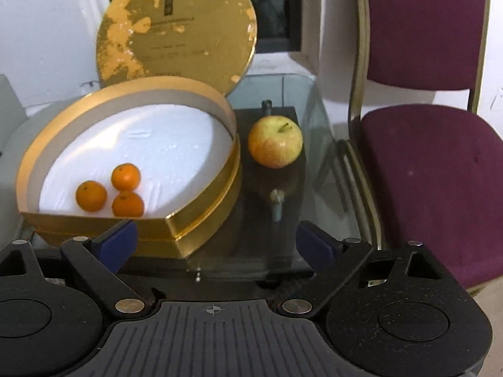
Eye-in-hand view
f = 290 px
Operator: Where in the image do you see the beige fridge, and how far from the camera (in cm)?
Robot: No beige fridge in view.
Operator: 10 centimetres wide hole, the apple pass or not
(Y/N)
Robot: Y.
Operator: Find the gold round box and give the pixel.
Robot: (198,220)
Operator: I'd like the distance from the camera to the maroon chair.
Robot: ~47 centimetres.
